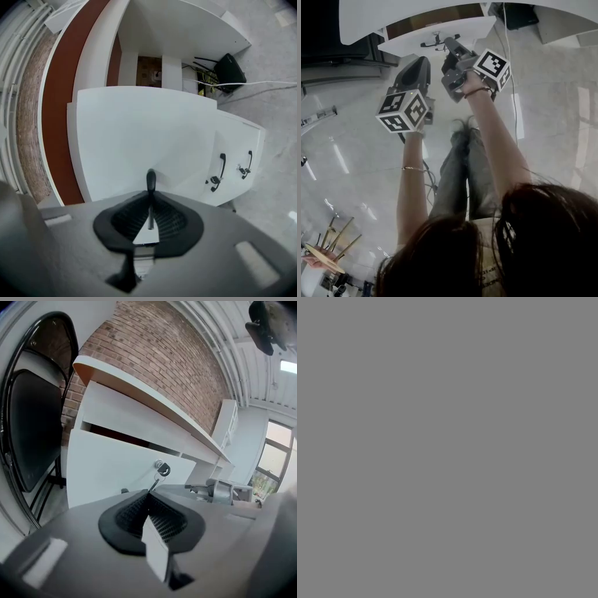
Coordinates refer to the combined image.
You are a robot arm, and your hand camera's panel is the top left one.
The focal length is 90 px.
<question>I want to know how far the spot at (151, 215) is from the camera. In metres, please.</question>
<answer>0.101 m or so.</answer>
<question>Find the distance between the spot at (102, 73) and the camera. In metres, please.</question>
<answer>The camera is 0.138 m from the spot at (102, 73).</answer>
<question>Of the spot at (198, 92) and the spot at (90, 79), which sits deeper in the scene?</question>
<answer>The spot at (198, 92), I'd say.</answer>
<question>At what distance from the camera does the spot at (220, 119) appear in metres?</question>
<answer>Close to 0.169 m.</answer>
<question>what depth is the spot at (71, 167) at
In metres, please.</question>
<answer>About 0.158 m from the camera.</answer>
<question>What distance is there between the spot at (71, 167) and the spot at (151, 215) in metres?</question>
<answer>About 0.190 m.</answer>
